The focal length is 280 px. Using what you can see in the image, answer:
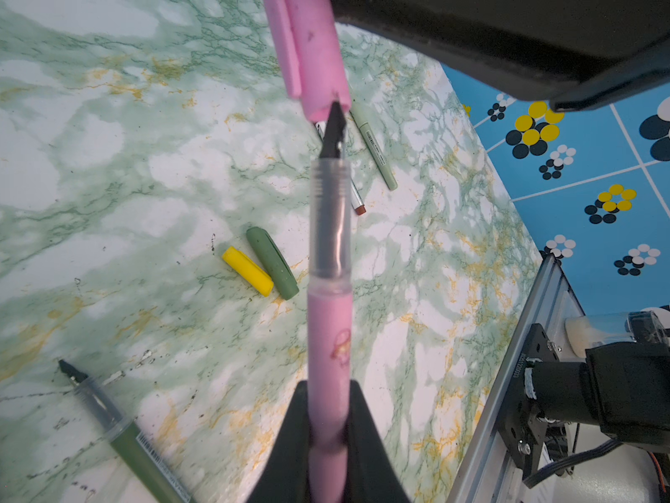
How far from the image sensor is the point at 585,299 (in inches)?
23.42

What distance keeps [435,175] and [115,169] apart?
37.4 cm

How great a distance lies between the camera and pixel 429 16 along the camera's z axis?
6.3cm

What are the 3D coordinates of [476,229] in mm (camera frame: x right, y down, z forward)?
(215, -33, 435)

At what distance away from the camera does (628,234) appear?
1.681 feet

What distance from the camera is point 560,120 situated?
0.51 metres

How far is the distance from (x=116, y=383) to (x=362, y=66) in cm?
40.4

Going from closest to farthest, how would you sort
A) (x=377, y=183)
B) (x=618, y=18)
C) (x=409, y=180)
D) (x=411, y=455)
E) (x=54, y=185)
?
(x=618, y=18) → (x=54, y=185) → (x=411, y=455) → (x=377, y=183) → (x=409, y=180)

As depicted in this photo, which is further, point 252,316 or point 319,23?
point 252,316

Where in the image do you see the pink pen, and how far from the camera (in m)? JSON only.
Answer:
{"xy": [329, 330], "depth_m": 0.069}

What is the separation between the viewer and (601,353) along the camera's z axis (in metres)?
0.34

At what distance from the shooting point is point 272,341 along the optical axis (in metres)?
0.21

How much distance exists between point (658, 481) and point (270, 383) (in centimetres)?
80.1

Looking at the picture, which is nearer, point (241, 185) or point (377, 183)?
point (241, 185)

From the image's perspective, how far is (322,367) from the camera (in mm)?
72

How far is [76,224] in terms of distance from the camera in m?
0.15

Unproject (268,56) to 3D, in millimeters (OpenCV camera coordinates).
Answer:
(-68, -186, 274)

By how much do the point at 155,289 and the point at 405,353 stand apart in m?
0.22
